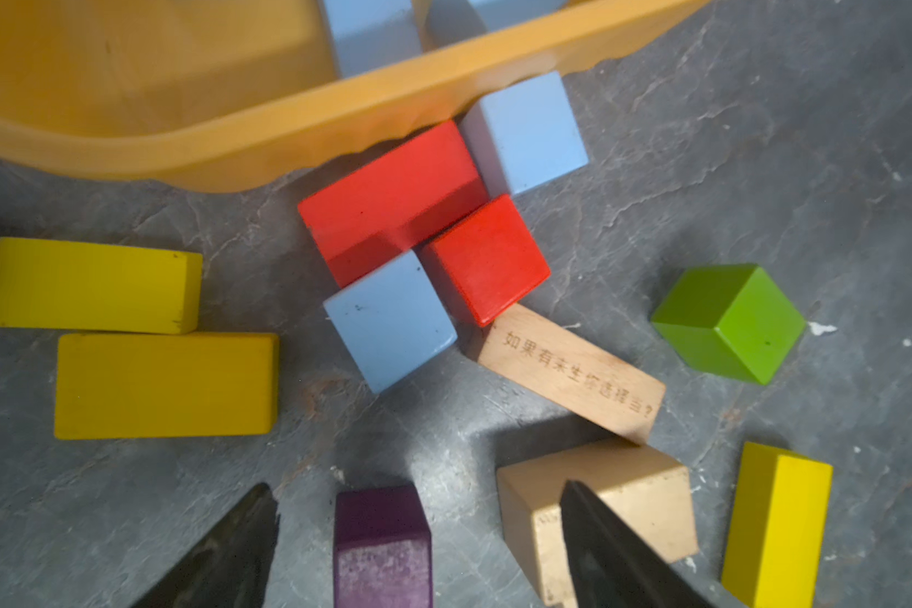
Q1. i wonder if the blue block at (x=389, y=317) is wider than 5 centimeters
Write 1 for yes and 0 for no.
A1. 0

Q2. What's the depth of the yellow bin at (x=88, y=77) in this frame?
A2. ~11.4 centimeters

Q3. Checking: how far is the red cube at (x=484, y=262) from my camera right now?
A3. ~11.3 centimeters

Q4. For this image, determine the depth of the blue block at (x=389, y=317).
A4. ~10.7 centimeters

